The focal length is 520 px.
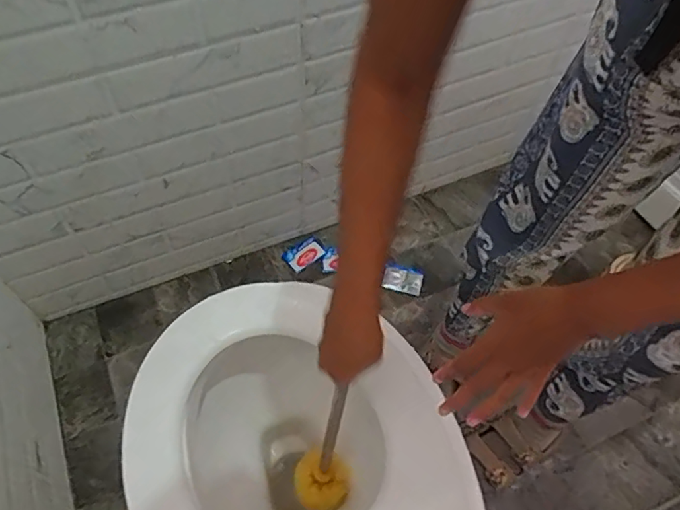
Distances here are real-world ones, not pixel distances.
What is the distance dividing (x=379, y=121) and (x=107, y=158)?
53.8 centimetres

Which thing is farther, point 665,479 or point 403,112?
point 665,479

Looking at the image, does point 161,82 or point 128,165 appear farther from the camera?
point 128,165

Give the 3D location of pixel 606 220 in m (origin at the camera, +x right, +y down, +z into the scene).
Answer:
(0.320, -0.042, 0.652)

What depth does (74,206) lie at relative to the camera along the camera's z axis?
841mm

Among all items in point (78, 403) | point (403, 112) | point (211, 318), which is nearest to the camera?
point (403, 112)

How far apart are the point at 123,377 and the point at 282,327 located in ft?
1.643

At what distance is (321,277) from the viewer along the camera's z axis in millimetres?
1171

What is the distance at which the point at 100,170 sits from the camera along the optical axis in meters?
0.809

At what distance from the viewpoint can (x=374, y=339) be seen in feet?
1.680

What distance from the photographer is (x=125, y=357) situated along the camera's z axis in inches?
40.40

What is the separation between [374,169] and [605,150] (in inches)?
11.15

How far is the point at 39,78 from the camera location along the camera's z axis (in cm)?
66.2

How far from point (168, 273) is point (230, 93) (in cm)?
45.7

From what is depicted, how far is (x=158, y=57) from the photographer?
710 mm

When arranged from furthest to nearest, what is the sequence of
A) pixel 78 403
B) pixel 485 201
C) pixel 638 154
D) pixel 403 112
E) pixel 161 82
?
pixel 485 201 > pixel 78 403 > pixel 161 82 > pixel 638 154 > pixel 403 112

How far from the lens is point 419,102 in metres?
0.442

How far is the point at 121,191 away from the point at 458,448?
66.2 cm

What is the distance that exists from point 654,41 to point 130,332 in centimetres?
97.9

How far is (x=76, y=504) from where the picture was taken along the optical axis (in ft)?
2.821

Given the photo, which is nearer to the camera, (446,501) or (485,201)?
(446,501)

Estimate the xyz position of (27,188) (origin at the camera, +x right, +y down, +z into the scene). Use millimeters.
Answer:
(-482, -103, 771)

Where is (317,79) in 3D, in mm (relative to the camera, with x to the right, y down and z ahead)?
(-39, -295, 876)
